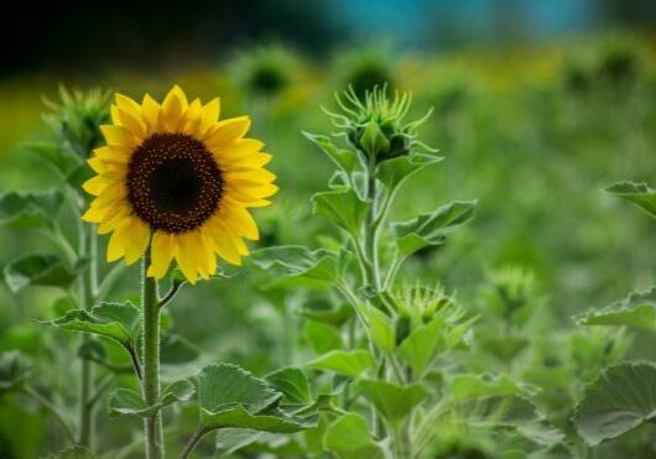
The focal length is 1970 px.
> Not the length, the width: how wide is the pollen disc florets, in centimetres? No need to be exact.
7
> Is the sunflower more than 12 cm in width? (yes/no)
yes
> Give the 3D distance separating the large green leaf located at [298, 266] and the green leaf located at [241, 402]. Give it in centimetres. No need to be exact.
13
